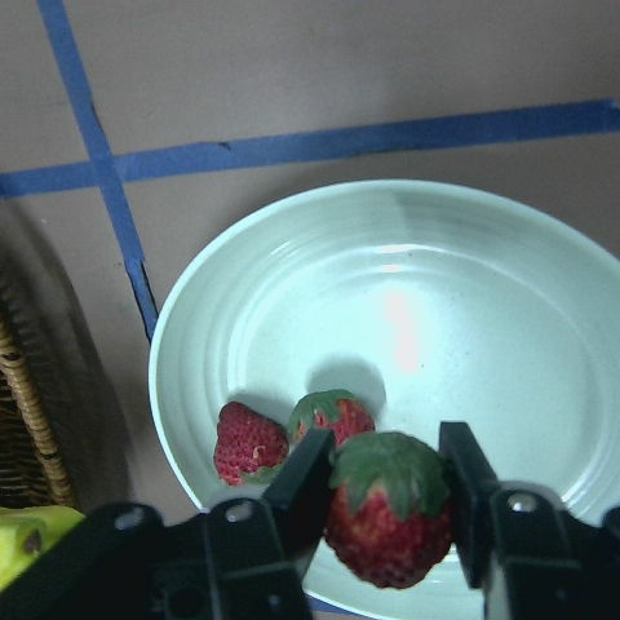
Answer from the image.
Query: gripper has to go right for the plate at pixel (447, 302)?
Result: yes
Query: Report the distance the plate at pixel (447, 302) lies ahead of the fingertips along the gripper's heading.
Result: The plate at pixel (447, 302): 5.7 centimeters.
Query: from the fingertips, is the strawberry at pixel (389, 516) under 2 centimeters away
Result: no
